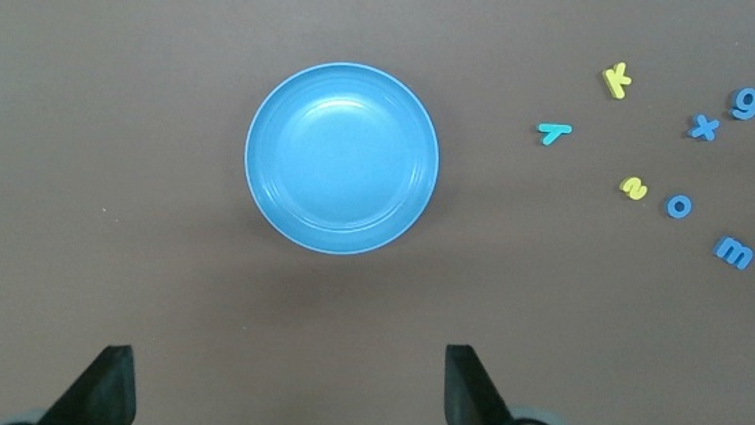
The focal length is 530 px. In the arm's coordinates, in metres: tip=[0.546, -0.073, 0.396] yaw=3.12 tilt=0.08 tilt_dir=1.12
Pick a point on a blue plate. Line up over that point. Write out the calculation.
Blue plate: at (342, 144)
Spot straight below the gripper: (327, 158)
Error right in the image ≈ 0.017 m
Error up in the image ≈ 0.014 m
Image right, in the arm's axes = (cos(yaw), sin(yaw)) = (cos(3.12), sin(3.12)) = (-1.000, 0.022)
Image up, in the arm's axes = (-sin(yaw), cos(yaw)) = (-0.022, -1.000)
Move = error right × image right + error up × image up = 0.017 × (-1.000, 0.022) + 0.014 × (-0.022, -1.000) = (-0.017, -0.014) m
Goal = tip + move = (0.546, -0.073) + (-0.017, -0.014) = (0.529, -0.087) m
Length of the move = √((-0.017)² + (-0.014)²) = 0.022 m
Lined up to begin with (within 0.02 m)? 0.022 ≥ 0.02, so no
